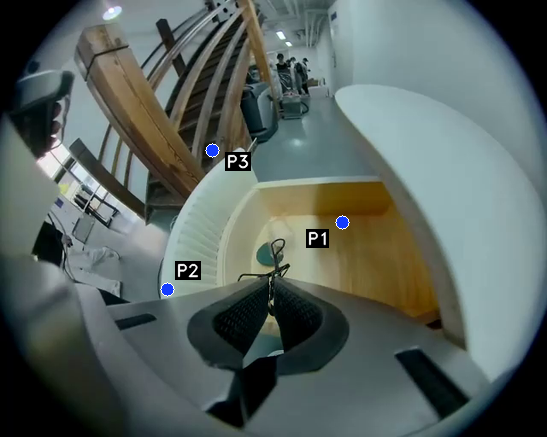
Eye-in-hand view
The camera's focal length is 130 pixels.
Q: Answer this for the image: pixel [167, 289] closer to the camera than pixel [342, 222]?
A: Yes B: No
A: A
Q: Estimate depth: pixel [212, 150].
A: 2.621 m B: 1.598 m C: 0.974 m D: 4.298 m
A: C
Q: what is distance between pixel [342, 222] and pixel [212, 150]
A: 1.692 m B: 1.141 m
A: B
